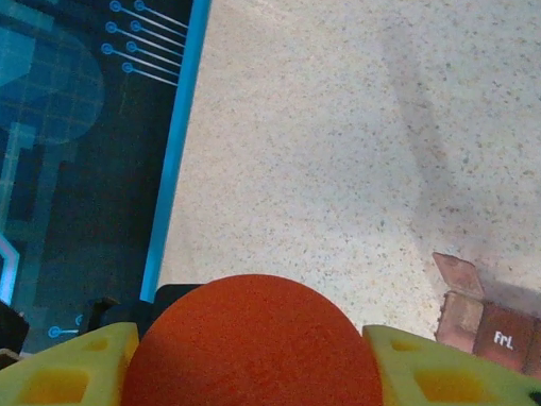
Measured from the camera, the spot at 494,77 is 31.9 centimetres away.
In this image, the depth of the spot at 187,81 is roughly 72.5 centimetres.
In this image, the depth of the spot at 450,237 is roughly 32.6 centimetres.
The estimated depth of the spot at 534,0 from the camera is 30.6 centimetres.
